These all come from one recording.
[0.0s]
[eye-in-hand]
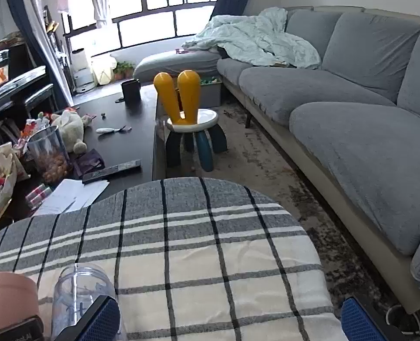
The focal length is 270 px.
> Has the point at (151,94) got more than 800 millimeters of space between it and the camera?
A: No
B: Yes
B
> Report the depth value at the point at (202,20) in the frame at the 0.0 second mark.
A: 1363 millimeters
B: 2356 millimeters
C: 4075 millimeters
C
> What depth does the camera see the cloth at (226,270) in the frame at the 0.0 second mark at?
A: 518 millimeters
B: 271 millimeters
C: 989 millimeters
B
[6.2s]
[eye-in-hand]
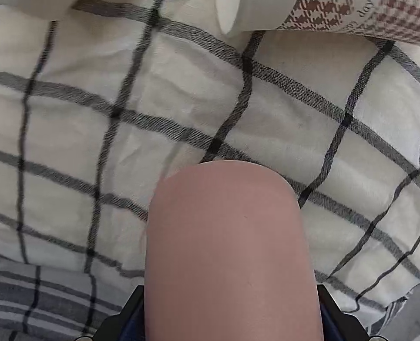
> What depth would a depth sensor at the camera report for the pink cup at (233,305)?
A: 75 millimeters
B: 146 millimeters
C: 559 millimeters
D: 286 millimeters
A
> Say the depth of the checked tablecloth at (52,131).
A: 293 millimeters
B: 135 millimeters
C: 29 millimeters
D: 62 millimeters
B
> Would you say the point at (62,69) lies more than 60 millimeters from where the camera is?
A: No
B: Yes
B
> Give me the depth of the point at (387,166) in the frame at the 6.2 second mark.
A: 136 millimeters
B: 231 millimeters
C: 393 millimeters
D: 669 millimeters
A
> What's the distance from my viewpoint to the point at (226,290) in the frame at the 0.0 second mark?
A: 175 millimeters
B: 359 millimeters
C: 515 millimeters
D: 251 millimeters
D
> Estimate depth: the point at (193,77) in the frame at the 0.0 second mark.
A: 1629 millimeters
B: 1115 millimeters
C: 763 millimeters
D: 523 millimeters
B
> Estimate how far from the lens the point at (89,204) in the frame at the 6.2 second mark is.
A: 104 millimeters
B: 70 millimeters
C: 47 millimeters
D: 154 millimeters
D
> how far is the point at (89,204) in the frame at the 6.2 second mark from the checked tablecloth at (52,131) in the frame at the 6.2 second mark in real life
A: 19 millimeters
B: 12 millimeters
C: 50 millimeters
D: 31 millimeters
C
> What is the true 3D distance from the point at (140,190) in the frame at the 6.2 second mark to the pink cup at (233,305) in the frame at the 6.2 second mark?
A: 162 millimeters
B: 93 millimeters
B
